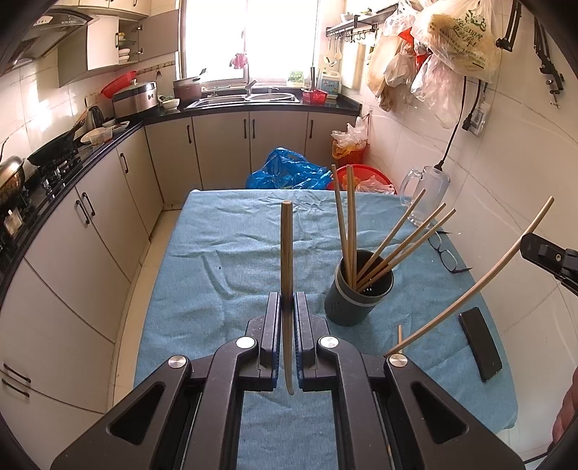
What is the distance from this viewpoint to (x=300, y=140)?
1.336 metres

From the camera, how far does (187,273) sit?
37.4 cm

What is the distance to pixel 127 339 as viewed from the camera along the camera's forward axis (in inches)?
33.81

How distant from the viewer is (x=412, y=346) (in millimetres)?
299

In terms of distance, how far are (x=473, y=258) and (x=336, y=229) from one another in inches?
18.88

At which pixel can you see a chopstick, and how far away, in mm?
(286, 246), 111 mm

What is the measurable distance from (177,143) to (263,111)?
0.602 meters

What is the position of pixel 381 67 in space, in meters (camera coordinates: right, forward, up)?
(0.429, 0.711, 0.792)

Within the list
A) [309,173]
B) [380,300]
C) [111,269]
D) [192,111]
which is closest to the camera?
[380,300]

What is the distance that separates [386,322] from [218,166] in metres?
1.409

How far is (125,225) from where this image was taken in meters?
1.024

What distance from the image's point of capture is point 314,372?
2.61 inches

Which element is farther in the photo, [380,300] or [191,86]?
[191,86]

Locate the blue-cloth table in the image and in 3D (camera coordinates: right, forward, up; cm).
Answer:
(224, 253), at (-12.0, 41.4, -2.4)

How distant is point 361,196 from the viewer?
23.37 inches

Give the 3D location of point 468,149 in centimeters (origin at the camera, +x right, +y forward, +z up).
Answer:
(57.1, 48.0, 28.8)

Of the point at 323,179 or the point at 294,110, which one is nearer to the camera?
the point at 323,179

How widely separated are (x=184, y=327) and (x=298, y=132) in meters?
1.318

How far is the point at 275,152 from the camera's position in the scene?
91.9cm
